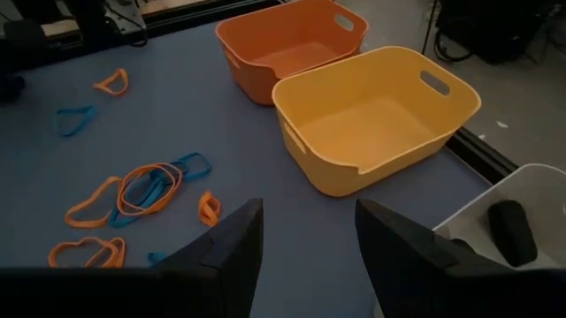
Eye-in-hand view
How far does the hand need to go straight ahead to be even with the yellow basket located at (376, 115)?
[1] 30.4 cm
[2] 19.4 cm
1
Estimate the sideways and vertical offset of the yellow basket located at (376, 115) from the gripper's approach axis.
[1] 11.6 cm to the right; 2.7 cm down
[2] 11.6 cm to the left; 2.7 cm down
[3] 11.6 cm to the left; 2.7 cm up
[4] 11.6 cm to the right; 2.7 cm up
1
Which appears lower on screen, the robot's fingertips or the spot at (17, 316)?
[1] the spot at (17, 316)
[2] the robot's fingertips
1
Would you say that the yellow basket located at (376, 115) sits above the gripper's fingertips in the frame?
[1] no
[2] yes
2
